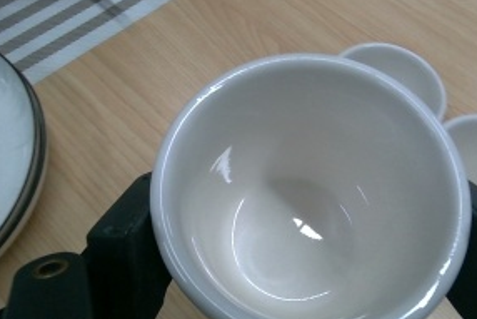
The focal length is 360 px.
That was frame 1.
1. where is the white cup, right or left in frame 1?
right
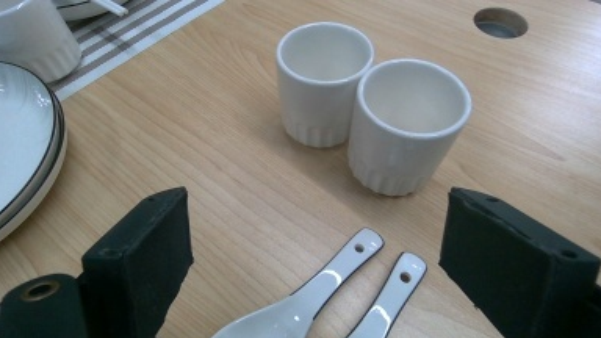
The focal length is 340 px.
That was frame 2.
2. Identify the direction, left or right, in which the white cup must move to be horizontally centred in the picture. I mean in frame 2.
left
